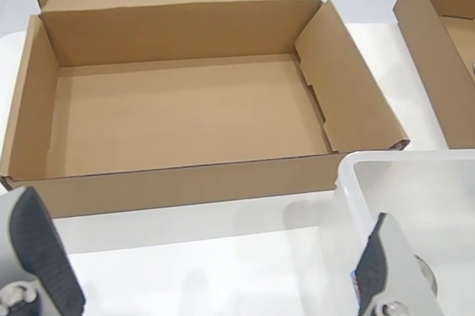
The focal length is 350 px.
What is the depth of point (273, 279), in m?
0.288
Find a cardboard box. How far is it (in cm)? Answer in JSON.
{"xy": [185, 64], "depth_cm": 41.2}
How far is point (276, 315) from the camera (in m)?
0.274
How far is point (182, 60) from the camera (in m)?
0.416
